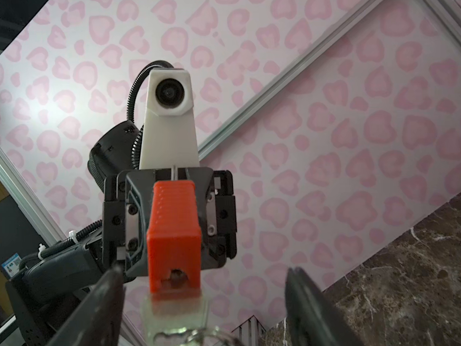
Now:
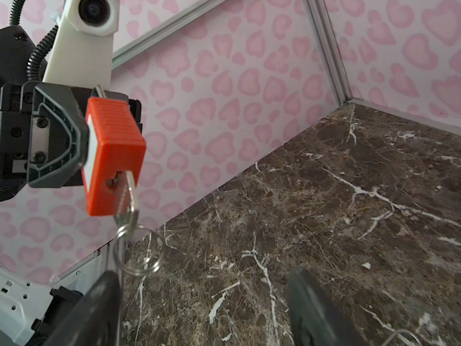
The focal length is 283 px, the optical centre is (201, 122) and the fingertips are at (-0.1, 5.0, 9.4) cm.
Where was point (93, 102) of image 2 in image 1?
[157, 188]
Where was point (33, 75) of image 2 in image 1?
[136, 163]
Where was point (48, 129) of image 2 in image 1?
[137, 215]
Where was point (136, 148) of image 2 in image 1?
[189, 240]
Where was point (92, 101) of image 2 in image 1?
[156, 186]
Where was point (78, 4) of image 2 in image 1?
[154, 92]
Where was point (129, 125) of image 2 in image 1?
[187, 211]
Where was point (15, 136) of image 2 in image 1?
[116, 224]
